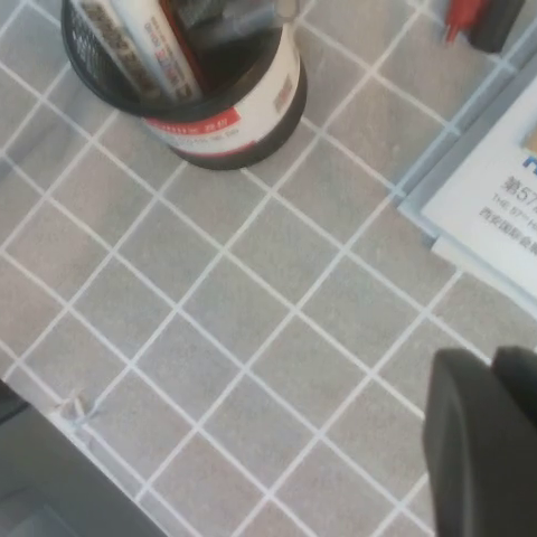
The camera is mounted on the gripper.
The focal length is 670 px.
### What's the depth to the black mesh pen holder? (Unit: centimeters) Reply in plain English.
Maybe 28.2 cm.

